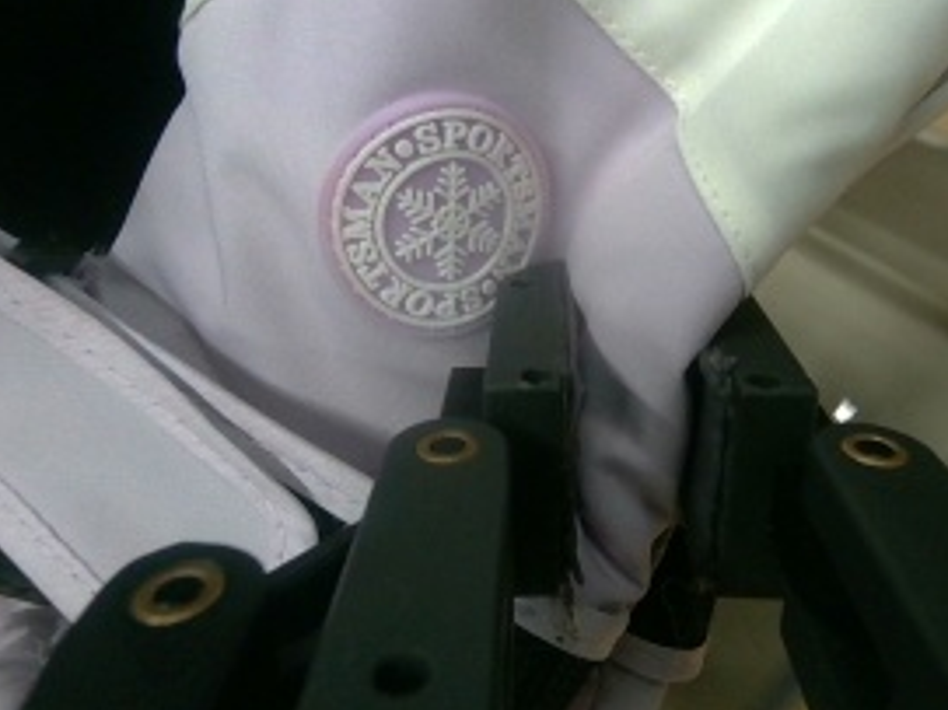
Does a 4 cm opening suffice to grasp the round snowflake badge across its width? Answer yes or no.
Yes.
